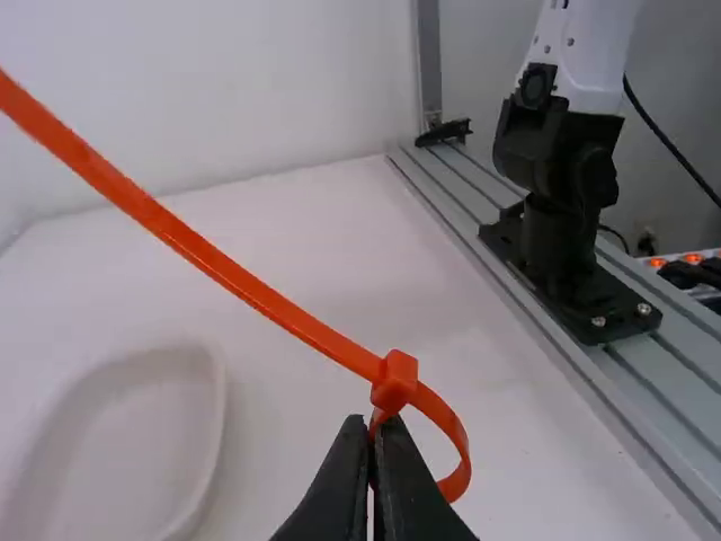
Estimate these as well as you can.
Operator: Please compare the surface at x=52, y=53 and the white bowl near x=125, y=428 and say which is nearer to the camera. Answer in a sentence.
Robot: When the surface at x=52, y=53 and the white bowl near x=125, y=428 are compared by distance to the camera, the closer is the white bowl near x=125, y=428.
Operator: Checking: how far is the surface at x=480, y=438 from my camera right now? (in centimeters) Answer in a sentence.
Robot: The range from the camera to the surface at x=480, y=438 is 32.0 centimeters.
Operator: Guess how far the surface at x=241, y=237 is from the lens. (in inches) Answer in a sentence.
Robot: Looking through the camera, the surface at x=241, y=237 is about 25.6 inches away.
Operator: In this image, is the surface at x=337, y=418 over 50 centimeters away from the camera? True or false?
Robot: False
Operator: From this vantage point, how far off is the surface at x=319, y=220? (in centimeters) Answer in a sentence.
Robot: Seen from the camera, the surface at x=319, y=220 lies at a depth of 66.4 centimeters.
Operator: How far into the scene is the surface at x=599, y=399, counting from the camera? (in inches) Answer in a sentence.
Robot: In camera coordinates, the surface at x=599, y=399 has a depth of 12.8 inches.
